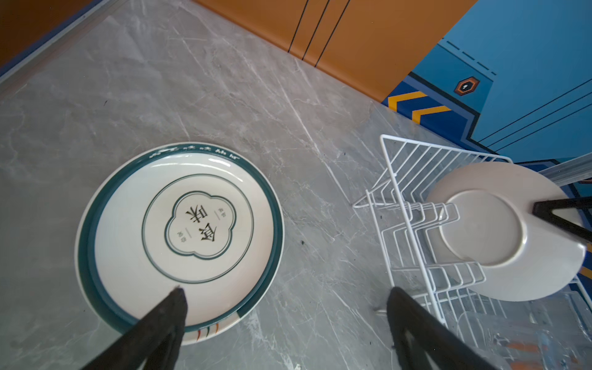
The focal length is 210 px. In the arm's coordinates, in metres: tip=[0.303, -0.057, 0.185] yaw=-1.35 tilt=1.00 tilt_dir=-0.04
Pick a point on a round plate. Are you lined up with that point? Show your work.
Round plate: pixel (182, 221)
Where the gripper would land if lowered straight down: (233, 300)
Error right in the picture ≈ -0.063 m
Error up in the picture ≈ 0.075 m
Picture right, in the arm's axes = (cos(yaw), sin(yaw)) = (cos(-1.35), sin(-1.35)) = (0.219, -0.976)
Picture up, in the arm's axes = (-sin(yaw), cos(yaw)) = (0.976, 0.219)
Move = error right · picture right + error up · picture up = -0.063 · (0.219, -0.976) + 0.075 · (0.976, 0.219) = (0.059, 0.078) m
New position = tip + move = (0.303, -0.057) + (0.059, 0.078) = (0.362, 0.021) m
Distance to move = √(0.059² + 0.078²) = 0.098 m
Lined up (within 0.02 m)? 0.098 ≥ 0.02, so no
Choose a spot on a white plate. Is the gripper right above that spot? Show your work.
White plate: pixel (529, 256)
Where the gripper would land if lowered straight down: (233, 300)
Error right in the picture ≈ 0.336 m
Error up in the picture ≈ 0.040 m
Picture right, in the arm's axes = (cos(yaw), sin(yaw)) = (cos(-1.35), sin(-1.35)) = (0.219, -0.976)
Picture up, in the arm's axes = (-sin(yaw), cos(yaw)) = (0.976, 0.219)
Move = error right · picture right + error up · picture up = 0.336 · (0.219, -0.976) + 0.040 · (0.976, 0.219) = (0.113, -0.319) m
New position = tip + move = (0.303, -0.057) + (0.113, -0.319) = (0.416, -0.376) m
Distance to move = √(0.113² + (-0.319)²) = 0.338 m
Lined up (within 0.02 m)? 0.338 ≥ 0.02, so no
